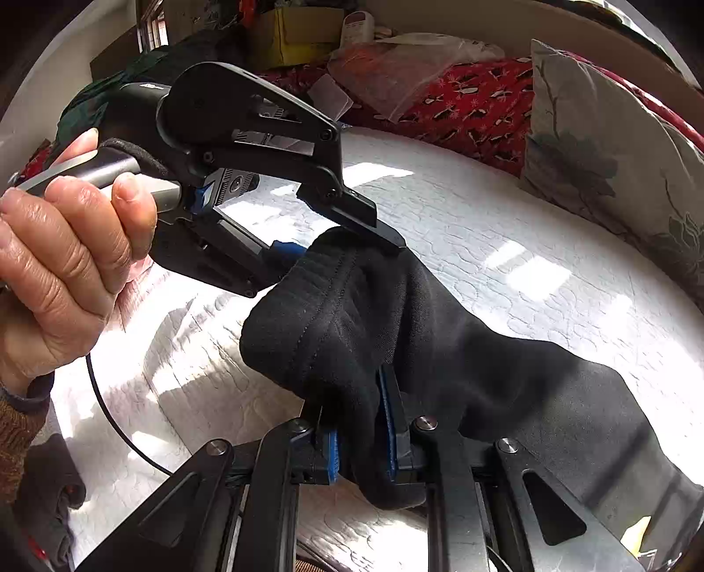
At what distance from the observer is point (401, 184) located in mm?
352

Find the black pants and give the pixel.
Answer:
(440, 334)

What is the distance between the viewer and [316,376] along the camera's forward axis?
0.097 m

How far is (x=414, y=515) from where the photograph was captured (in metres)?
0.130

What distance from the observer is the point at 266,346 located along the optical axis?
9.6cm

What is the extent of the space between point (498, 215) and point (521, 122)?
271 millimetres

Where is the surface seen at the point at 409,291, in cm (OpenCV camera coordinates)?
(2.6, -0.5, 14.0)

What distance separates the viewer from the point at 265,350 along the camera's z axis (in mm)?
96

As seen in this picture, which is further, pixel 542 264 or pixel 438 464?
pixel 542 264

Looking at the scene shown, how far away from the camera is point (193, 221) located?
112 mm

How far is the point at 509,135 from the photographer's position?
1.288 feet

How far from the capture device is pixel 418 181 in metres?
0.356

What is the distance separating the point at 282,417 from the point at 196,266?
119mm

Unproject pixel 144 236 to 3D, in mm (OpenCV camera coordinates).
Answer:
(-83, -25, 79)

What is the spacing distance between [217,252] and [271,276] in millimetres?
34

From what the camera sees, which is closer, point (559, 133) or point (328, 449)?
point (328, 449)

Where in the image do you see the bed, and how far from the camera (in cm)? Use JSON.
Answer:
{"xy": [506, 220], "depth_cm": 29.0}

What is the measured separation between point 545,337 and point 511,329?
0.112ft

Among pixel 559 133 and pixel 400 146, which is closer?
pixel 559 133
